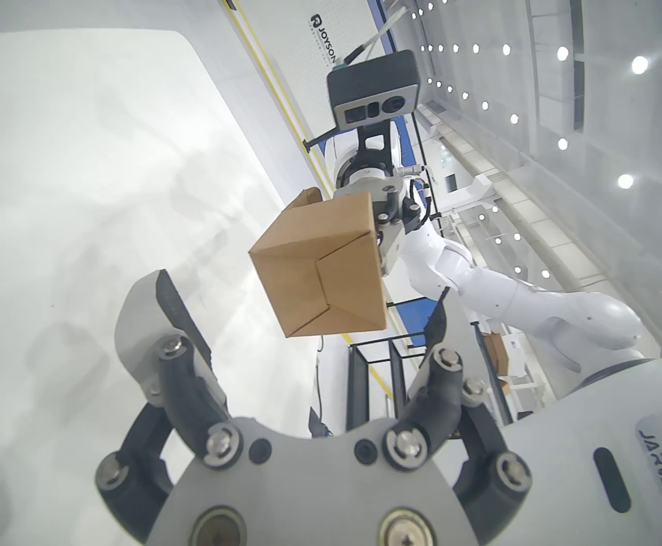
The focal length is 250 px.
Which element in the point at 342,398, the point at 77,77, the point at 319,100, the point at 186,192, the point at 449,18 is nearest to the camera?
the point at 77,77

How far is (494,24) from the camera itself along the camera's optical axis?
3.74 meters

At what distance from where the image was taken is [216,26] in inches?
69.21

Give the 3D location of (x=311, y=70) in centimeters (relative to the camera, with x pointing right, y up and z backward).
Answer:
(-4.6, 202.4, -233.7)

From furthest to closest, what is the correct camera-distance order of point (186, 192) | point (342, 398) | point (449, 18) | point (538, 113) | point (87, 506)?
point (449, 18) → point (538, 113) → point (342, 398) → point (186, 192) → point (87, 506)

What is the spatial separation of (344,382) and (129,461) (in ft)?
7.41

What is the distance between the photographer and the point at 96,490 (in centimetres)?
15.9

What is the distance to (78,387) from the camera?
0.17m

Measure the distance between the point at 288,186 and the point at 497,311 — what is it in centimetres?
194.0

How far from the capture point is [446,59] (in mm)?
5243

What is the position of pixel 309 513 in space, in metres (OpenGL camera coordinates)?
(-0.001, -0.048, -0.048)

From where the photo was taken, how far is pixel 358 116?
0.639ft

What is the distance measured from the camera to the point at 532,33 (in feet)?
10.52

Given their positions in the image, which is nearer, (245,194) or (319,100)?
(245,194)

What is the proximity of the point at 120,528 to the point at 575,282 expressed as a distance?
580.9 cm

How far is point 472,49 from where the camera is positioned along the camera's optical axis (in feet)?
14.63

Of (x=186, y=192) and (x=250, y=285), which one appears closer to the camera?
(x=186, y=192)

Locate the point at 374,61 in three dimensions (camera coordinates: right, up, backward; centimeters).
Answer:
(4.3, 15.7, -17.3)

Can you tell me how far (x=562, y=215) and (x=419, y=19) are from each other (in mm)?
4960

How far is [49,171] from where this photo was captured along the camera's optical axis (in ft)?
0.60

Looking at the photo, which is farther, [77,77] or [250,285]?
[250,285]

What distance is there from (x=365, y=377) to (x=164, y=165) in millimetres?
2362

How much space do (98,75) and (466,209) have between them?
6670mm
